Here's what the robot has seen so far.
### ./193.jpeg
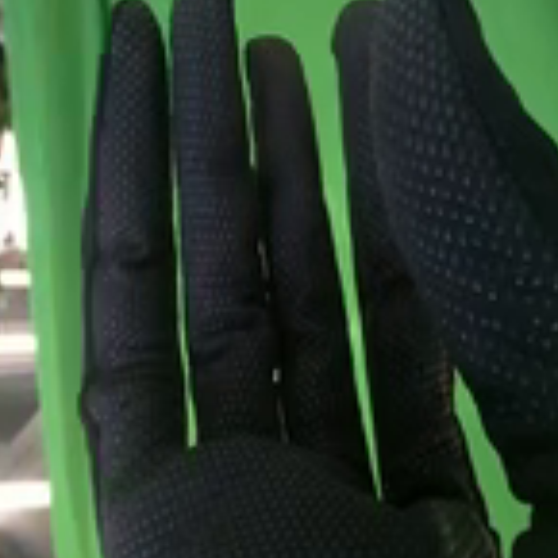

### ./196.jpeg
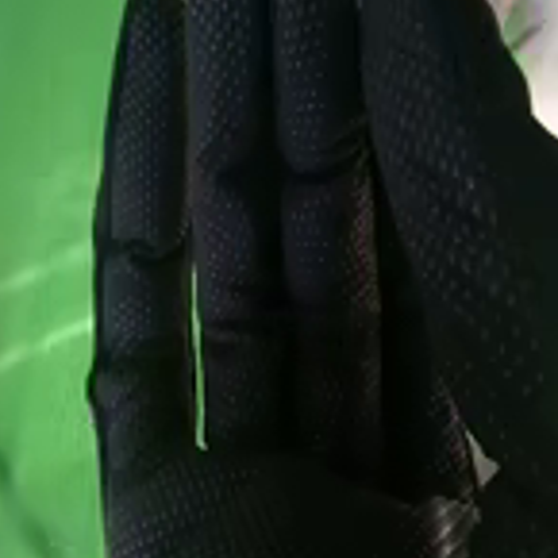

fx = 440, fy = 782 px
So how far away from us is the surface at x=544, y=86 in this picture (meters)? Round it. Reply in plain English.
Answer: Approximately 2.6 m.
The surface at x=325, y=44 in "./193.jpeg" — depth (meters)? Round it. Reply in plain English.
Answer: Depth: 1.2 m.
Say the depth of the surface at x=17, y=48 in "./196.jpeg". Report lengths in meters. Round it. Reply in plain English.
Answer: It's about 1.0 m away.
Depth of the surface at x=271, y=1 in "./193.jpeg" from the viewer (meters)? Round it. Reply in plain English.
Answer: Depth: 1.1 m.
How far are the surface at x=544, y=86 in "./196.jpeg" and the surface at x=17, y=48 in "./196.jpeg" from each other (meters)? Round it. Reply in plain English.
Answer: About 2.8 m, straight-line.
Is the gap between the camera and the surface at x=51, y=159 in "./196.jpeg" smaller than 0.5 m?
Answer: no
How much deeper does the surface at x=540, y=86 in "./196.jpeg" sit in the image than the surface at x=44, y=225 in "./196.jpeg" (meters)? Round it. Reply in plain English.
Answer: The surface at x=540, y=86 in "./196.jpeg" sits 1.5 m further back.
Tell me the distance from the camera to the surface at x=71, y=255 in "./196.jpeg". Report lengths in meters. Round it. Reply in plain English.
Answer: I'd estimate 1.1 m.
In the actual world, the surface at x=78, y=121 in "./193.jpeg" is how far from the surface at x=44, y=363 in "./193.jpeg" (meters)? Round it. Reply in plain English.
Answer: About 0.4 m.
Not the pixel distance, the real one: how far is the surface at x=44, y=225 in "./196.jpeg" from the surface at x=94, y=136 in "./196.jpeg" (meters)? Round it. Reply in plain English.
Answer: My estimate is 0.2 m.
